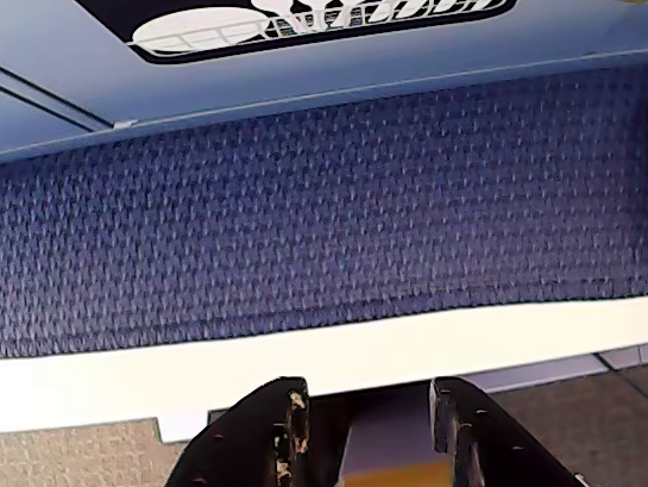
Camera-to-point at <475, 303> range?
Approximately 27.3 cm.
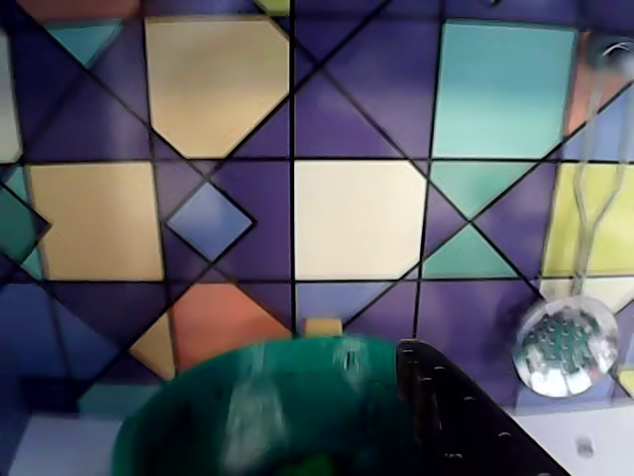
Camera-to-point at <571, 157> range?
Approximately 27.1 cm.
